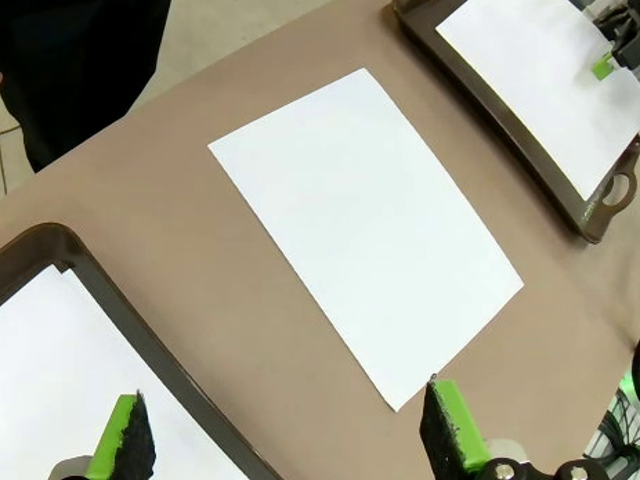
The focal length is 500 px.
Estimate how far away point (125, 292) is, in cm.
39.5
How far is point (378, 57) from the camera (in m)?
0.537
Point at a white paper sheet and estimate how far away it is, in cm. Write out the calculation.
Position in the image: (351, 195)
Edges: (291, 106), (459, 349)
Size in pixels = sqrt((459 - 291)**2 + (349 - 106)**2) = 295 px
Physical size ~ 29.2 cm
Distance from the camera = focal length * physical size / size in pixels = 500 * 29.2 / 295 = 49.5 cm
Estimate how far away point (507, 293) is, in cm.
48.7
